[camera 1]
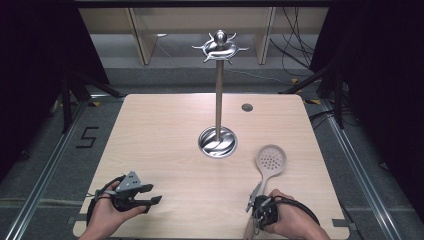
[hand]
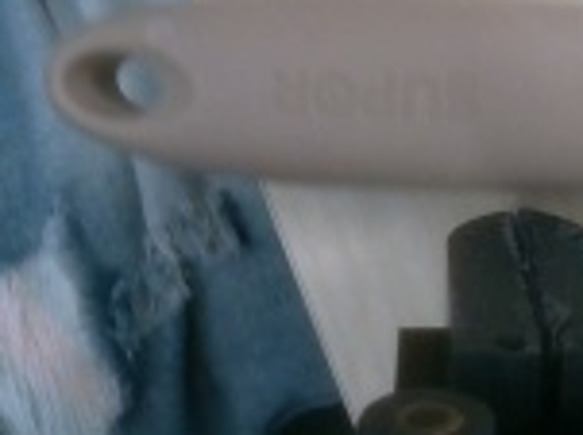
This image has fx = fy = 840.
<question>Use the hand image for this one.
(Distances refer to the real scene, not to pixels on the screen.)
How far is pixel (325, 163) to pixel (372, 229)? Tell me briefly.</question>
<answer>15 mm or so.</answer>
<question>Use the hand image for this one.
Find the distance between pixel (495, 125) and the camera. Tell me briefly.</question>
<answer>Depth: 80 mm.</answer>
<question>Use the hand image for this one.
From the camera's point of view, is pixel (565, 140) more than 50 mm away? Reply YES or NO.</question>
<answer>YES</answer>
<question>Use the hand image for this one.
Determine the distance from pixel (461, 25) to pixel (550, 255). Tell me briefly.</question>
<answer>Looks like 25 mm.</answer>
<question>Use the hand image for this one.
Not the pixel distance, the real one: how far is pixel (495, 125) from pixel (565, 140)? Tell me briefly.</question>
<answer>7 mm</answer>
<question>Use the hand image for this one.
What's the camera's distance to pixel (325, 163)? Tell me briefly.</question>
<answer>Estimated at 87 mm.</answer>
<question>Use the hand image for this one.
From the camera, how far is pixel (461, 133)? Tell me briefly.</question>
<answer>81 mm.</answer>
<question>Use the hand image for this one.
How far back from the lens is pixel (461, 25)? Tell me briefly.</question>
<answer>Its depth is about 80 mm.</answer>
